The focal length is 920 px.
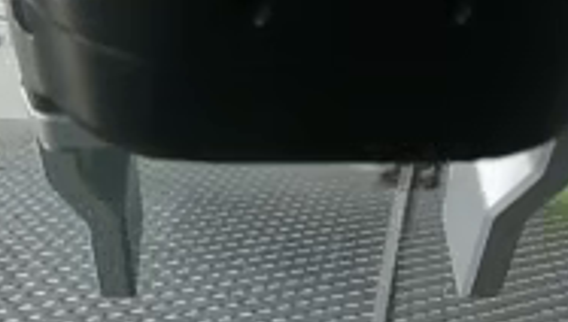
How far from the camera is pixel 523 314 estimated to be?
1.910ft

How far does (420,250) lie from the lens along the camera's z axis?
2.202 ft

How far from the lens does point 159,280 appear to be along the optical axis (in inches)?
22.25

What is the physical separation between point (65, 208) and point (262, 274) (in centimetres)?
17.3

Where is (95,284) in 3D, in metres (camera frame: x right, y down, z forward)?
(-0.114, 0.074, 0.548)

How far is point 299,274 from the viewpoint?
1.964ft

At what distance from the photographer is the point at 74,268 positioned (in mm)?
567

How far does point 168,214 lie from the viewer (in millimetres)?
688

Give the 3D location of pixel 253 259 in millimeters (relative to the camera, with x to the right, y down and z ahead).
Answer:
(-20, 66, 617)

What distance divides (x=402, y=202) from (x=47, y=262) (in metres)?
0.24

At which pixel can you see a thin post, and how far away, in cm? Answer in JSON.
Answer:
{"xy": [387, 274], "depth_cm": 46.5}

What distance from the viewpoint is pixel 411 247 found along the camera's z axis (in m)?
0.67

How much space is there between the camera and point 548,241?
723 mm
